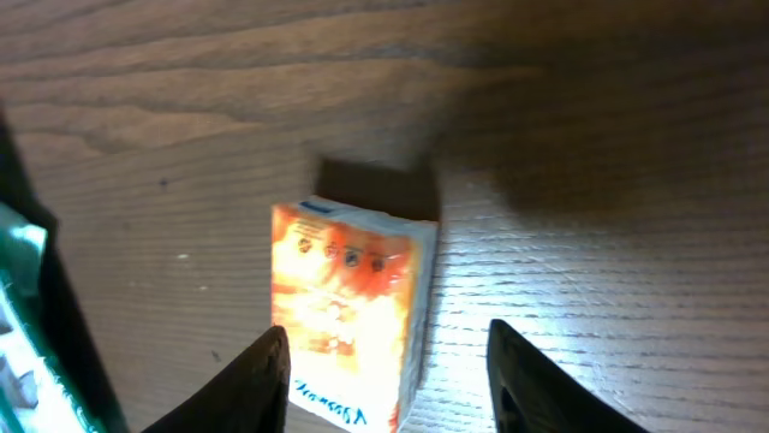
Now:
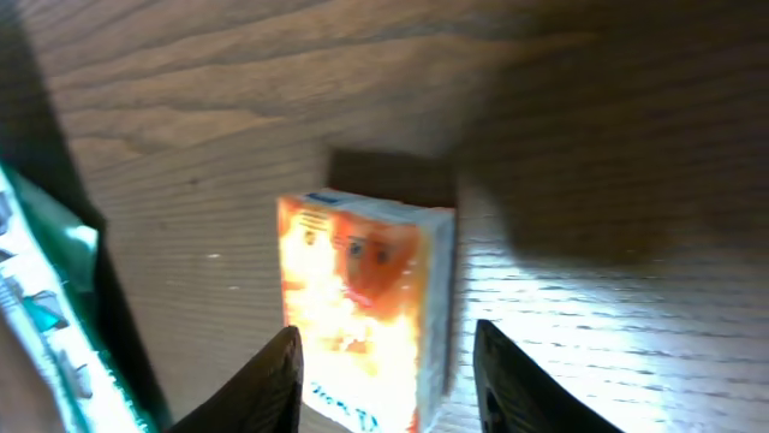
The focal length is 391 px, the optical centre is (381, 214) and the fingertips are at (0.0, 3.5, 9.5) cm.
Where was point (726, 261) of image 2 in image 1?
[641, 258]
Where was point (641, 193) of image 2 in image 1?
[578, 201]
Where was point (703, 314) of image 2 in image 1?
[623, 301]
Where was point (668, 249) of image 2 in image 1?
[598, 248]
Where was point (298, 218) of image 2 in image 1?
[293, 226]
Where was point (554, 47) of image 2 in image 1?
[510, 77]
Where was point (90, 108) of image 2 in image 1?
[43, 103]
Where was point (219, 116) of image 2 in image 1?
[193, 118]
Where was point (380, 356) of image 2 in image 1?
[366, 356]
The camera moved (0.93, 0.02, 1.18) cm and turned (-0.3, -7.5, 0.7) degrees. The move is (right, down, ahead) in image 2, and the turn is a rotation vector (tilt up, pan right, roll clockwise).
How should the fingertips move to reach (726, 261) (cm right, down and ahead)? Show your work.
Same point in image 1: (641, 258)
Lens distortion: small
Corrected for the turn = (641, 258) rotated by (0.3, 7.5, -0.7) degrees = (723, 257)
Parallax in y = 257 − 261 = -4 px, too small to triangulate
Estimated depth ≈ 9.1 cm
Right of the camera = (x − centre x) × depth / focal length = (726 − 381) × 9.1 / 391 = 8.0 cm
Down from the camera = (y − centre y) × depth / focal length = (261 − 214) × 9.1 / 391 = 1.1 cm
From the fingertips = (right, down, depth) − fingertips = (8.0, 1.1, 9.1) − (0.0, 3.5, 9.5) = (8.0, -2.4, -0.4) cm
If I closed now, would that point be between the fingertips? no
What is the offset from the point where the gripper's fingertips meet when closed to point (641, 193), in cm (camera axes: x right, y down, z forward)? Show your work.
Same point in image 1: (578, 201)
Lens distortion: small
Corrected for the turn = (578, 201) rotated by (0.3, 7.5, -0.7) degrees = (647, 195)
Parallax in x = 647 − 641 = 6 px, too small to triangulate
Estimated depth ≈ 9.6 cm
Right of the camera = (x − centre x) × depth / focal length = (641 − 381) × 9.6 / 391 = 6.4 cm
Down from the camera = (y − centre y) × depth / focal length = (193 − 214) × 9.6 / 391 = -0.5 cm
From the fingertips = (right, down, depth) − fingertips = (6.4, -0.5, 9.6) − (0.0, 3.5, 9.5) = (6.4, -4.0, 0.1) cm
If I closed now, would that point be between the fingertips? no
